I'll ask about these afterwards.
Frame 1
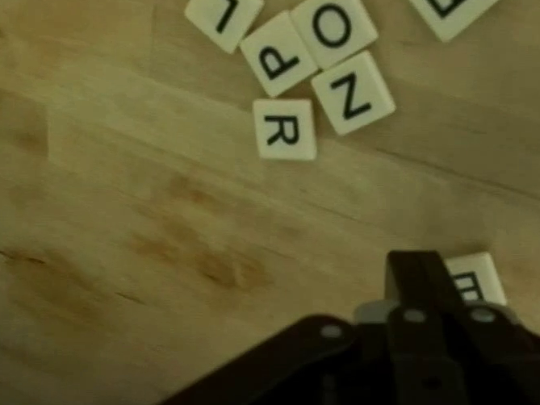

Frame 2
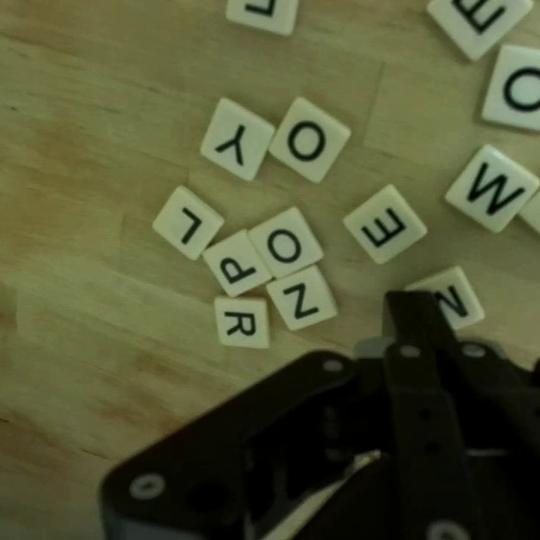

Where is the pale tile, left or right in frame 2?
right

